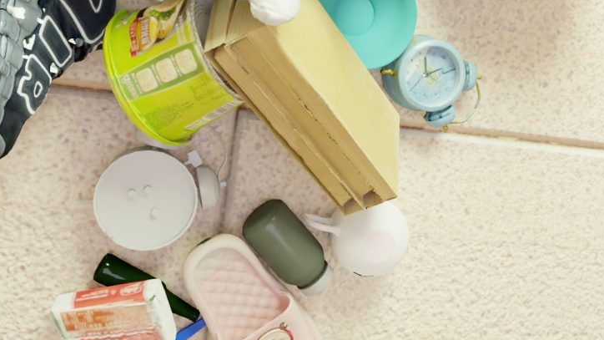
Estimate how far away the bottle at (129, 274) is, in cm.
83.6
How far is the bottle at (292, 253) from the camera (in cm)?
85.5
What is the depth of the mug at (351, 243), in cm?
86.3
